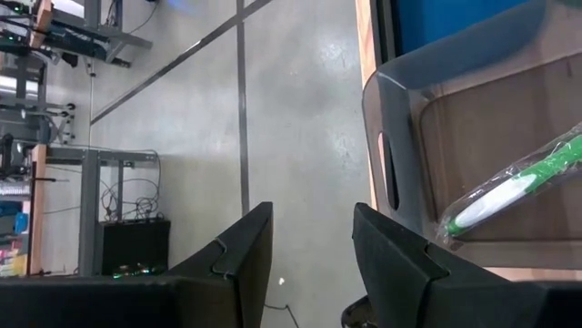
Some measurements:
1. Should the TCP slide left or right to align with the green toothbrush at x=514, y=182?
right
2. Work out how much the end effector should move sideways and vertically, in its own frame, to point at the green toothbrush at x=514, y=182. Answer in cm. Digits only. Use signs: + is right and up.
14.3, -2.4
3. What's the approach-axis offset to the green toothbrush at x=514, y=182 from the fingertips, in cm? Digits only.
9.0
